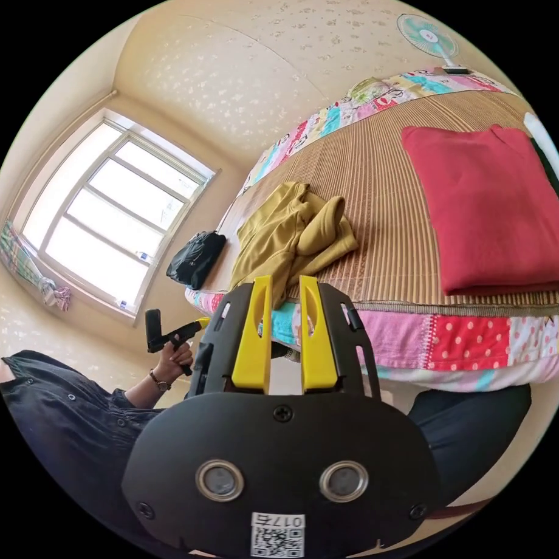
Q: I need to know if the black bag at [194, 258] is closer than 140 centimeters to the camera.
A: yes
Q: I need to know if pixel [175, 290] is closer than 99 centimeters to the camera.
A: no
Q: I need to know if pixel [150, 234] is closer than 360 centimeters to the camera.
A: yes
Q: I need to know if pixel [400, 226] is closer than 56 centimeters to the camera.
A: yes
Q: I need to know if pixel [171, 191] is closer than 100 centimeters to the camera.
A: no
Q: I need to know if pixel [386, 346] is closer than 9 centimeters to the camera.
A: no
